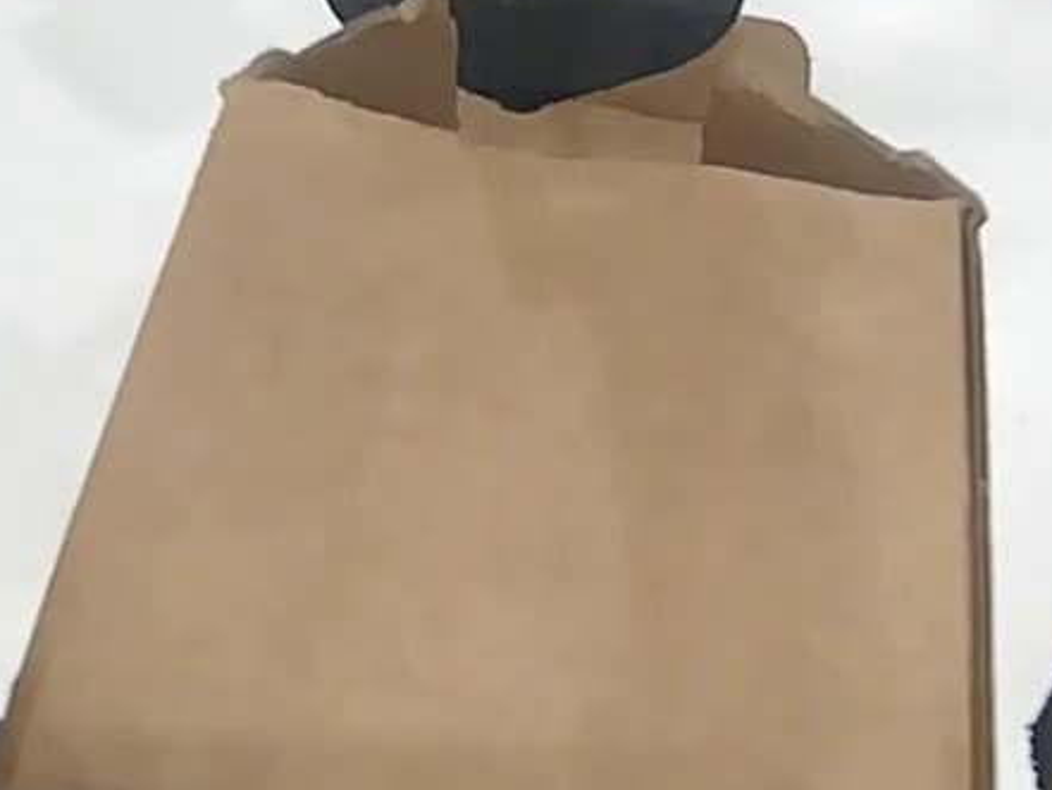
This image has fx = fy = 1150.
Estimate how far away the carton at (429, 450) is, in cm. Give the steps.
True span ≈ 8.4 cm
Edges: (116, 398), (988, 543)
Span in pixels = √((988 − 116)² + (543 − 398)²) = 884 px
Depth = focal length × true span ÷ span in pixels = 1150 × 8.4 ÷ 884 = 10.9 cm
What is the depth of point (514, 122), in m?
0.165
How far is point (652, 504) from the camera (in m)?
0.103
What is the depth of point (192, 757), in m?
0.092
